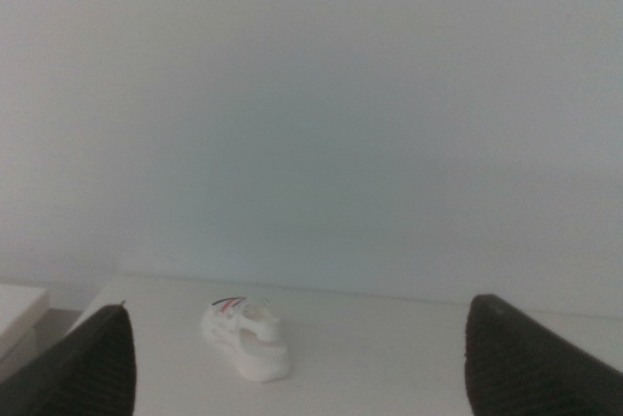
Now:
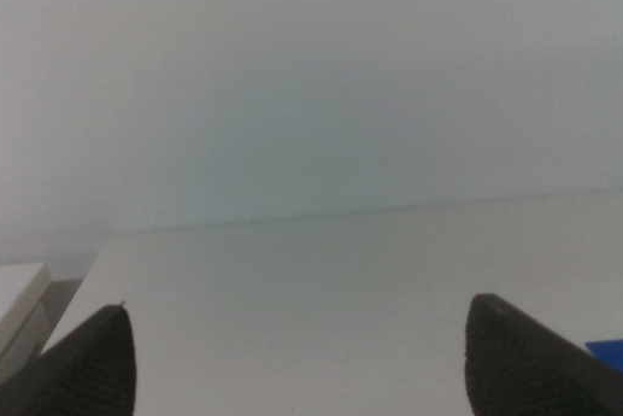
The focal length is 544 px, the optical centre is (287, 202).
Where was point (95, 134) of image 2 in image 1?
[125, 174]
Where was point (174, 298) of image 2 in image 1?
[169, 351]
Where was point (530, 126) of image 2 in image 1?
[541, 246]
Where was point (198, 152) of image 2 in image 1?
[219, 210]
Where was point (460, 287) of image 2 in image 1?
[453, 396]
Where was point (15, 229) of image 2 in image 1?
[24, 249]
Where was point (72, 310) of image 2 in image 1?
hidden
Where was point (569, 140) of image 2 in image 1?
[576, 267]
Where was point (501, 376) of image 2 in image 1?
on the gripper
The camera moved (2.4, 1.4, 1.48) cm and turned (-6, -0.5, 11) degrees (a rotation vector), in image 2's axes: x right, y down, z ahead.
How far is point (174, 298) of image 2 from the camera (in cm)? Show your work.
Match in image 1: (169, 351)
Lens distortion: small
Corrected for the turn = (169, 351) rotated by (6, 0.5, -11) degrees = (201, 310)
Disparity in x = 201 - 174 = 27 px
Pixels from centre = 201 - 287 = -86 px
Depth = (focal length × move right - pixels from centre × move ahead) / disparity = (544 × 2.4 - (-86) × 1.48) / 27 = (1305.6 - (-127.28)) / 27 = 1432.88 / 27 = 53.1 cm
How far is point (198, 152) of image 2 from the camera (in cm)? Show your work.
Match in image 1: (219, 210)
Lens distortion: small
Corrected for the turn = (219, 210) rotated by (6, 0.5, -11) degrees = (221, 166)
Disparity in x = 221 - 198 = 23 px
Pixels from centre = 221 - 287 = -66 px
Depth = (focal length × move right - pixels from centre × move ahead) / disparity = (544 × 2.4 - (-66) × 1.48) / 23 = (1305.6 - (-97.68)) / 23 = 1403.28 / 23 = 61.0 cm
